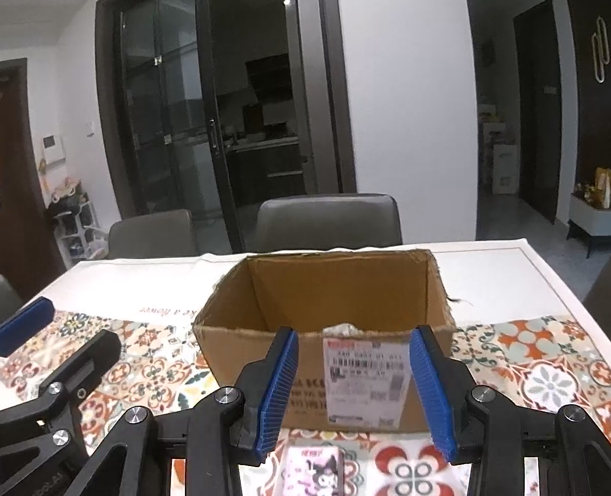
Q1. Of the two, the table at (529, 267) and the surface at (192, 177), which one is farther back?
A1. surface at (192, 177)

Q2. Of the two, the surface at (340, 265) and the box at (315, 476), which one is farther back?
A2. surface at (340, 265)

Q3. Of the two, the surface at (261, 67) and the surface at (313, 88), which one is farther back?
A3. surface at (261, 67)

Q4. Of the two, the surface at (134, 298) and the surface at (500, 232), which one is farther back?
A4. surface at (500, 232)

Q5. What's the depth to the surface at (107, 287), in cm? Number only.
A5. 74.3

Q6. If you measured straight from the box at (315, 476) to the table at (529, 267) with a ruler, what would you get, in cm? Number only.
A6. 54.4

